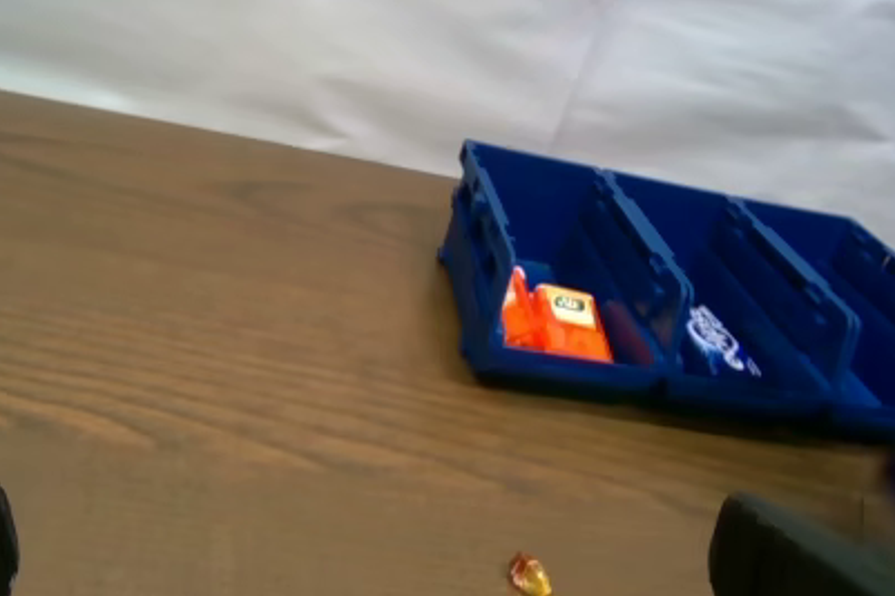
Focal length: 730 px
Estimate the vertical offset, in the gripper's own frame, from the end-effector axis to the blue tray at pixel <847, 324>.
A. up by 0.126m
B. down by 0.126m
B.
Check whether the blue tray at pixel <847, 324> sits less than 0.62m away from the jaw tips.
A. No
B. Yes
B.
